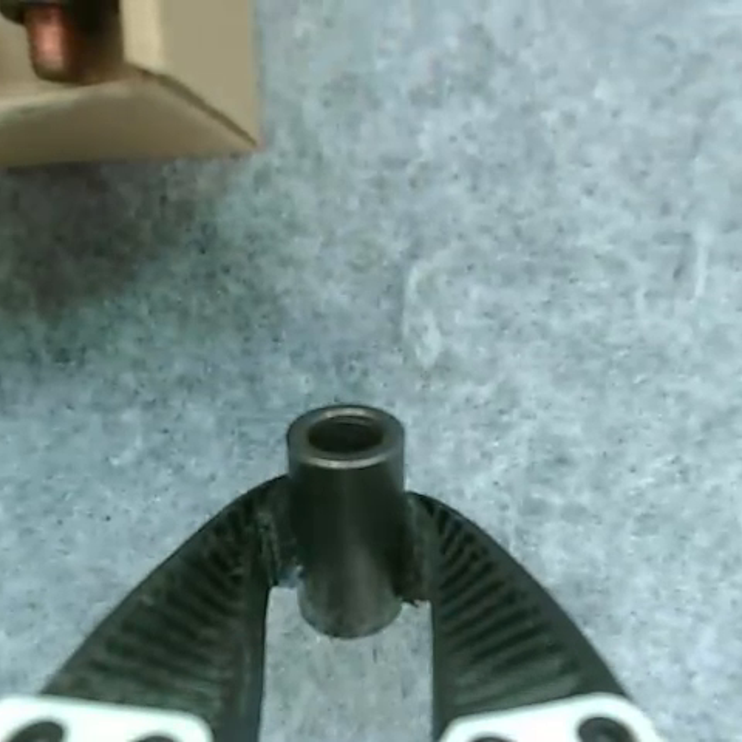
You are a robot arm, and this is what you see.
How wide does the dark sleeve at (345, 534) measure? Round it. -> 2 cm
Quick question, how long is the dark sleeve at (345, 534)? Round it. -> 4 cm
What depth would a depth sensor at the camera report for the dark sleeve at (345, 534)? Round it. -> 11 cm
